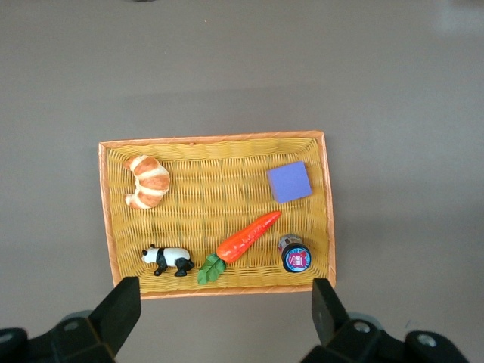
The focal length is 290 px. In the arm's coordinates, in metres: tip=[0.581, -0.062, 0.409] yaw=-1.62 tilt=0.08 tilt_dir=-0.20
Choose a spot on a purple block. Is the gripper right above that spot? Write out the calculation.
Purple block: at (288, 179)
Where the gripper would land: (237, 213)
Gap right in the image ≈ 0.091 m
Gap up in the image ≈ 0.066 m
Image right, in the arm's axes = (cos(yaw), sin(yaw)) = (cos(-1.62), sin(-1.62)) = (-0.049, -0.999)
Image up, in the arm's axes = (-sin(yaw), cos(yaw)) = (0.999, -0.049)
Move = gap right * image right + gap up * image up = 0.091 * (-0.049, -0.999) + 0.066 * (0.999, -0.049) = (0.061, -0.094) m
Target = tip + move = (0.581, -0.062) + (0.061, -0.094) = (0.642, -0.156) m
Length of the move = sqrt(0.061^2 + (-0.094)^2) = 0.112 m
Lined up (within 0.02 m)? 0.112 >= 0.02, so no
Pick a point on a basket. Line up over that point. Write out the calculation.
Basket: at (219, 192)
Where the gripper would land: (237, 213)
Gap right in the image ≈ -0.033 m
Gap up in the image ≈ 0.043 m
Image right, in the arm's axes = (cos(yaw), sin(yaw)) = (cos(-1.62), sin(-1.62)) = (-0.049, -0.999)
Image up, in the arm's axes = (-sin(yaw), cos(yaw)) = (0.999, -0.049)
Move = gap right * image right + gap up * image up = -0.033 * (-0.049, -0.999) + 0.043 * (0.999, -0.049) = (0.045, 0.031) m
Target = tip + move = (0.581, -0.062) + (0.045, 0.031) = (0.626, -0.031) m
Length of the move = sqrt(0.045^2 + 0.031^2) = 0.055 m
Lined up before moving (within 0.02 m)? 0.055 >= 0.02, so no
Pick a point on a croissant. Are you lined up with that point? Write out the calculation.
Croissant: at (152, 177)
Where the gripper would land: (237, 213)
Gap right in the image ≈ -0.149 m
Gap up in the image ≈ 0.075 m
Image right, in the arm's axes = (cos(yaw), sin(yaw)) = (cos(-1.62), sin(-1.62)) = (-0.049, -0.999)
Image up, in the arm's axes = (-sin(yaw), cos(yaw)) = (0.999, -0.049)
Move = gap right * image right + gap up * image up = -0.149 * (-0.049, -0.999) + 0.075 * (0.999, -0.049) = (0.082, 0.145) m
Target = tip + move = (0.581, -0.062) + (0.082, 0.145) = (0.663, 0.083) m
Length of the move = sqrt(0.082^2 + 0.145^2) = 0.167 m
Lined up (within 0.02 m)? 0.167 >= 0.02, so no
